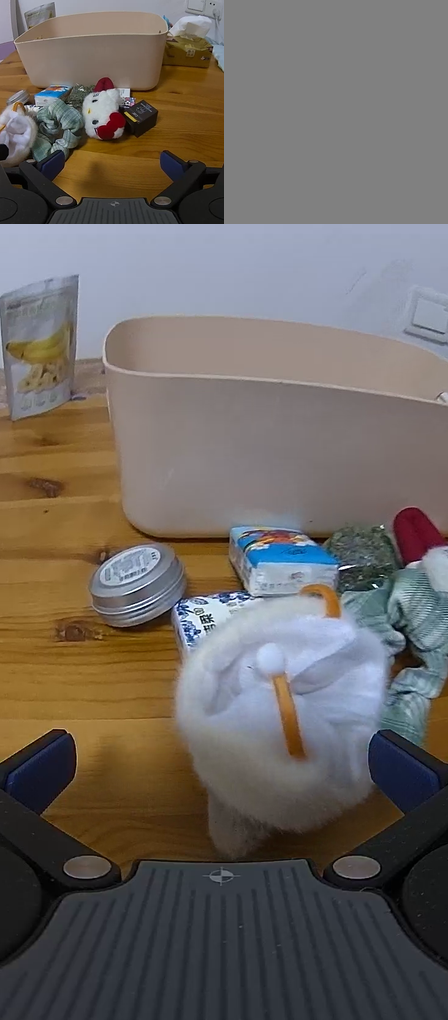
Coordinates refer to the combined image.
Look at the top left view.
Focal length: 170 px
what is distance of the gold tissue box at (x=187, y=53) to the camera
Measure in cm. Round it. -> 34 centimetres
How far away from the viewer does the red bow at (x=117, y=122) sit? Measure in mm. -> 204 millimetres
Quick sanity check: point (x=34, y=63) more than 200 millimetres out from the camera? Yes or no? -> Yes
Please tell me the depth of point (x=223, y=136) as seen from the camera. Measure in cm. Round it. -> 22 centimetres
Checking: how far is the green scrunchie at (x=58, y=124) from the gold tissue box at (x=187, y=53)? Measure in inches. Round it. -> 13 inches
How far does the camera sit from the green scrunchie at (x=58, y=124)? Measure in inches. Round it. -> 9 inches
